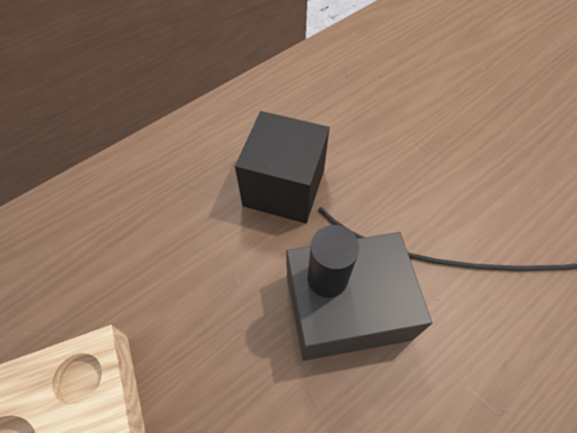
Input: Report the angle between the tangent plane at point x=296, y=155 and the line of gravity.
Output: 90 deg
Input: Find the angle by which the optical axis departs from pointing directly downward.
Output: 30 deg
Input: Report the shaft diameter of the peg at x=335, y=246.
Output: 2 cm
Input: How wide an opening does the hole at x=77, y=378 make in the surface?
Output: 2 cm
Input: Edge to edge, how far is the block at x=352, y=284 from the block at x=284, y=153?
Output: 3 cm
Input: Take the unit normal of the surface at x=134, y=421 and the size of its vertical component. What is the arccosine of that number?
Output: 90 deg
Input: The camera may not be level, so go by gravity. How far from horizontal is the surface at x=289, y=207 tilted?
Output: 90 deg
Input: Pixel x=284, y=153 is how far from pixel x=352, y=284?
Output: 8 cm
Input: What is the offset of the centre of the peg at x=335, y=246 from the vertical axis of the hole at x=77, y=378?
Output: 13 cm
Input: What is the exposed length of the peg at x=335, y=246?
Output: 4 cm
